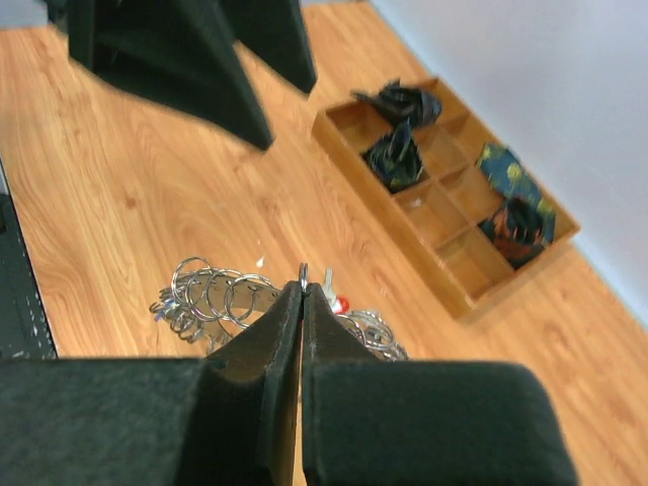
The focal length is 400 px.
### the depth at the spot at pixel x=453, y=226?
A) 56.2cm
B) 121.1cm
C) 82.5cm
A

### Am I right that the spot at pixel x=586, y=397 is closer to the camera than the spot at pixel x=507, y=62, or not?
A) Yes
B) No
A

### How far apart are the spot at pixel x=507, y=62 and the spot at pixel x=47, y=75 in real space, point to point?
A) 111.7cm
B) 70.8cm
B

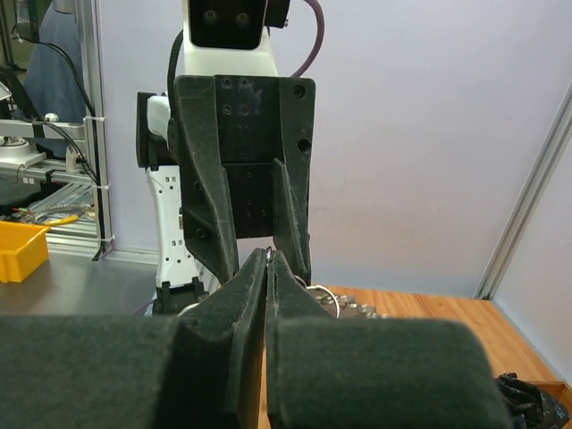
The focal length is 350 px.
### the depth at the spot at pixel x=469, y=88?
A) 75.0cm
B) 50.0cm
A

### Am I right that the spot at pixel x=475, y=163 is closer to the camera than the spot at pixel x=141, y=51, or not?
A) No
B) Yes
A

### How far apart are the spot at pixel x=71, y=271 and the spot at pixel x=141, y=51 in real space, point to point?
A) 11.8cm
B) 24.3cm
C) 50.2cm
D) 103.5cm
C

